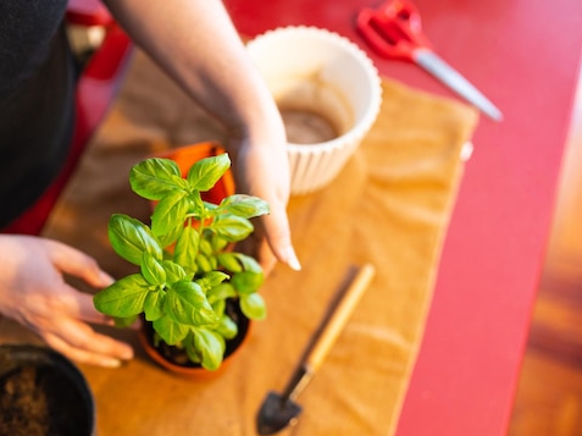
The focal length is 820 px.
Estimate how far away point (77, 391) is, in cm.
80.5
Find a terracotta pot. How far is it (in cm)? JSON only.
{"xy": [189, 365], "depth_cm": 82.8}
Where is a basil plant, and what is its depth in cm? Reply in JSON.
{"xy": [187, 259], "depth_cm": 68.6}
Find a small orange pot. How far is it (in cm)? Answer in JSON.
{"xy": [194, 156], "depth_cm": 86.5}
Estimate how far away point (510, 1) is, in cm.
114.4
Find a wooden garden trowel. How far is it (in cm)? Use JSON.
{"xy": [315, 356], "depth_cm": 86.9}
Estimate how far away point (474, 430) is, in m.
0.867
